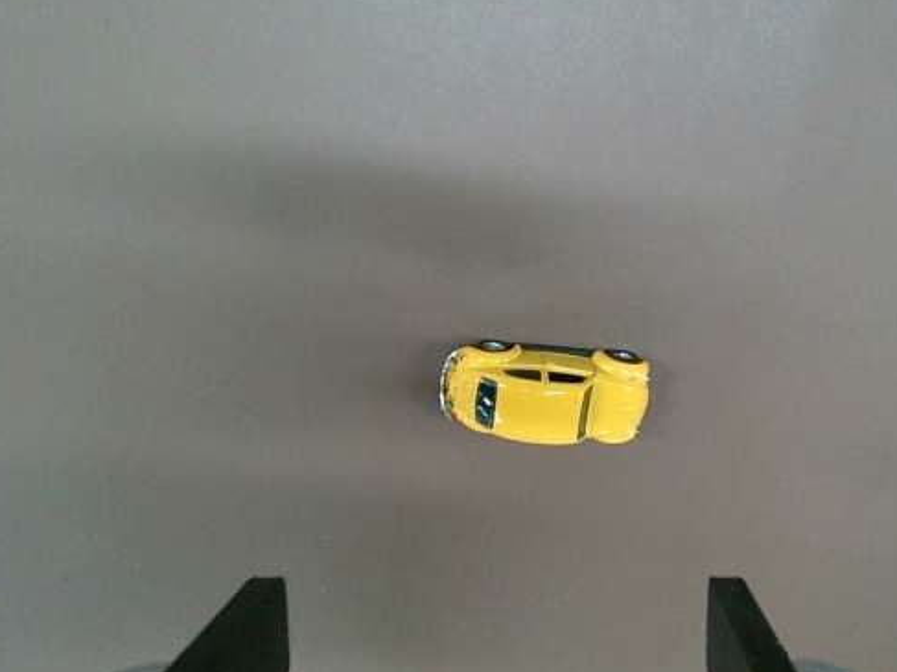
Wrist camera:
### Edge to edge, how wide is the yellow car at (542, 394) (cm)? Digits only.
5.0

